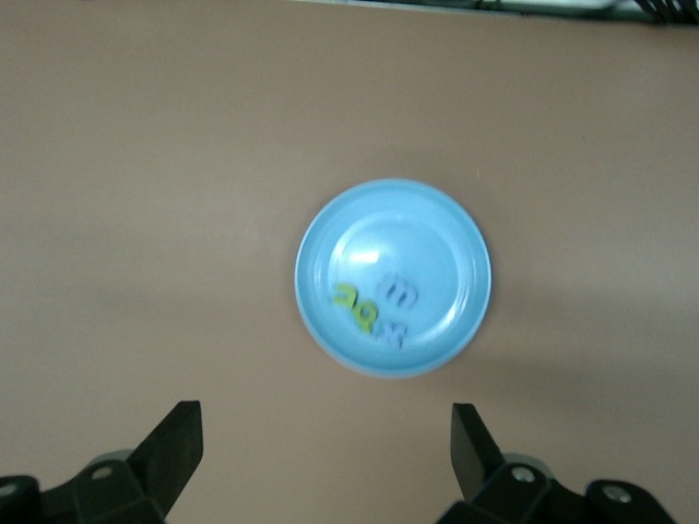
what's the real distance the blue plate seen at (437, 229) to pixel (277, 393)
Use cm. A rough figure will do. Looks like 25 cm.
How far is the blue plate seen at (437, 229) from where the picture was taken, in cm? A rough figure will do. I'd say 44 cm.
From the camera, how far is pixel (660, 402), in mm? Pixel (660, 402) sits about 421 mm away.
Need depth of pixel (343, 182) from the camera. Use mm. Its depth is about 460 mm.
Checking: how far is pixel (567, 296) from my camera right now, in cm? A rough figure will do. It's roughly 43 cm from the lens.
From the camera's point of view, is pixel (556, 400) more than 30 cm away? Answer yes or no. Yes.
